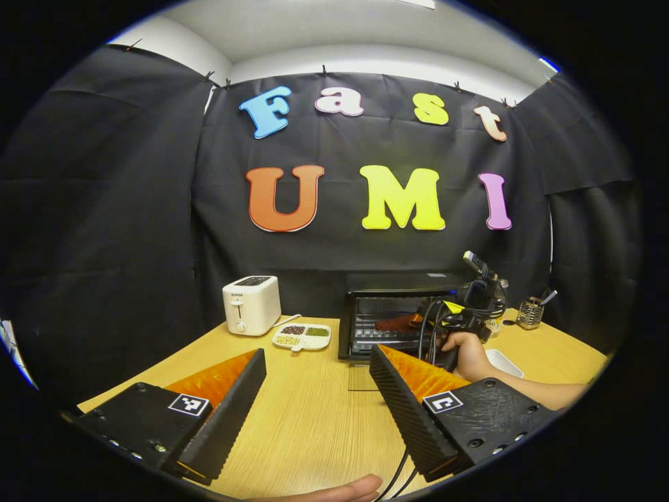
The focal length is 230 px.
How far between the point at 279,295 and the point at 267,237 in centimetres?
25.1

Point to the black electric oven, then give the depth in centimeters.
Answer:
(398, 286), 44.8 centimeters

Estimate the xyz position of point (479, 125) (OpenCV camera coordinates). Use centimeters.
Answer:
(73.7, -70.5, 75.8)

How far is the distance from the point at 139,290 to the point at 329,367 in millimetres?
624

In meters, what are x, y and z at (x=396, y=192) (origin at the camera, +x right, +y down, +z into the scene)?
(0.239, -0.253, 0.795)

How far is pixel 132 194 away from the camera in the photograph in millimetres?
445

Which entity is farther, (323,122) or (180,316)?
(323,122)

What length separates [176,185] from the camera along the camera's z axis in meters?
0.616

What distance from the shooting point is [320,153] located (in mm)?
804

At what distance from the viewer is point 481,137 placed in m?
0.761

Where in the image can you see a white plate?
(506, 362)

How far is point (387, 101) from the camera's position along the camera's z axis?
0.775m

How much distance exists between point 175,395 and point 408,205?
0.854 meters

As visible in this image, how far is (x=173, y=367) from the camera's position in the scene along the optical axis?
0.326 m

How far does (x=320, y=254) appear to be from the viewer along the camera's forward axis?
2.585 feet

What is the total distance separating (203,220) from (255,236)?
228 millimetres

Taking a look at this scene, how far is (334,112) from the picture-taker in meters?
0.782

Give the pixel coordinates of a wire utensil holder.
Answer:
(531, 314)

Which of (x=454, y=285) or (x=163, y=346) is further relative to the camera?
(x=163, y=346)

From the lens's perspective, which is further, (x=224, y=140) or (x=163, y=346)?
(x=224, y=140)

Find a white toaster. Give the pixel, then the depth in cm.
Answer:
(251, 304), 53.3 cm
